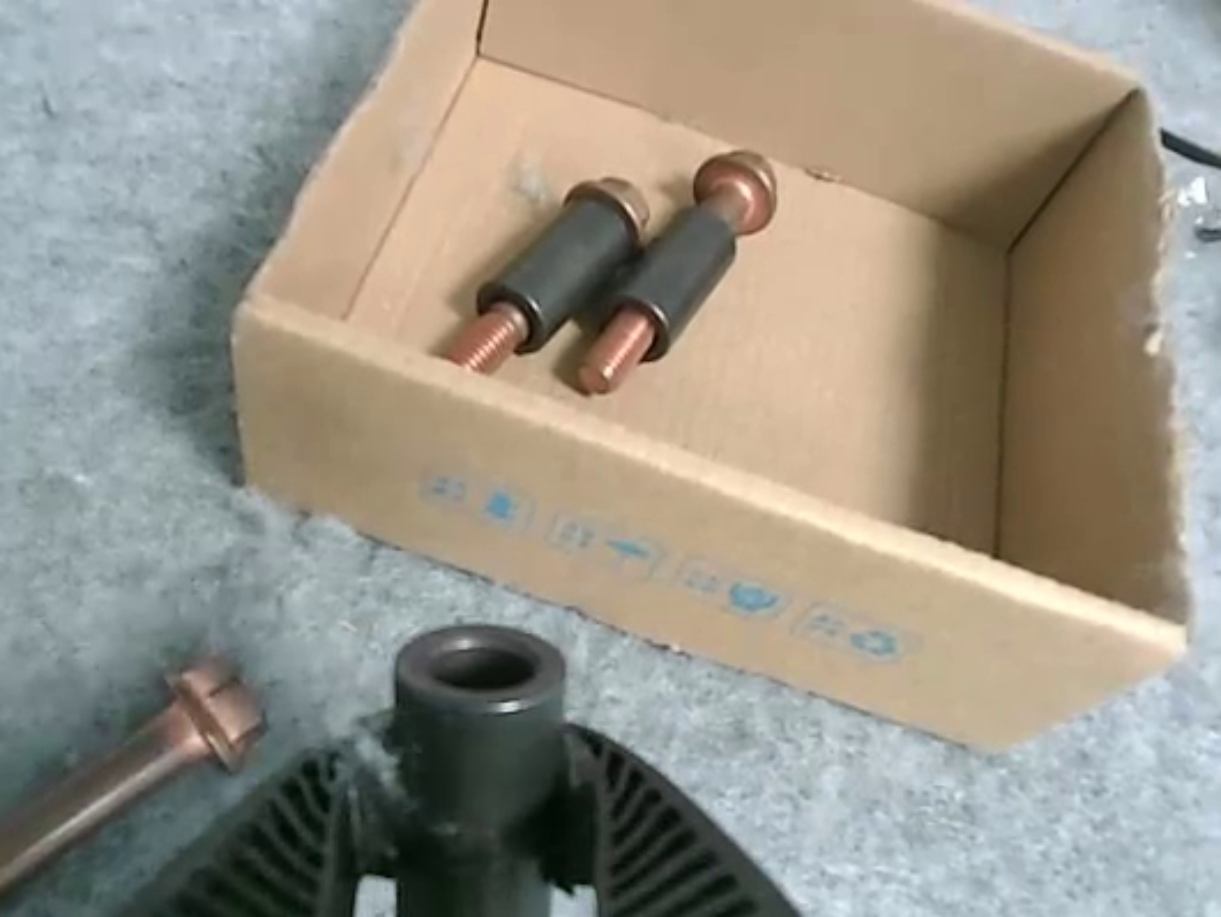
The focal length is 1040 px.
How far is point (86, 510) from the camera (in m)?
0.186
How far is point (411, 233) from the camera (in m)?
0.234
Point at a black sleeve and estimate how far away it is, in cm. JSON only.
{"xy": [475, 793], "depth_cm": 10.7}
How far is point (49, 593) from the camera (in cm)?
17.7
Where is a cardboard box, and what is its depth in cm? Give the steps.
Location: (689, 574)
Endpoints: (321, 157), (1176, 447)
Span in pixels = sqrt((1176 - 321)^2 + (447 - 157)^2) = 903 px
Physical span: about 15.5 cm
Distance = focal length * physical span / span in pixels = 1040 * 15.5 / 903 = 17.9 cm
